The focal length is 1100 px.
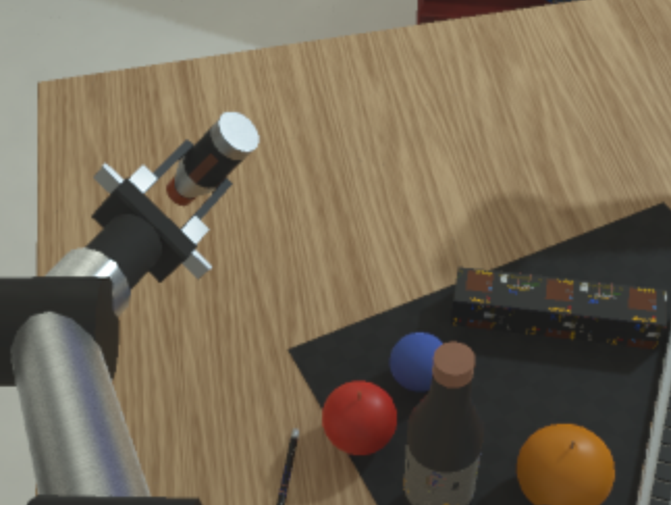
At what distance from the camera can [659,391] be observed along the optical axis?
1073mm

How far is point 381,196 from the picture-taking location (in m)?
1.268

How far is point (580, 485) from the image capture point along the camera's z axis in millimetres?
951

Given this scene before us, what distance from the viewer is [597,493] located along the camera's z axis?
0.957 meters

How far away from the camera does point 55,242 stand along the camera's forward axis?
123.2 cm

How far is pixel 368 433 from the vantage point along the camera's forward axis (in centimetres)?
100.1
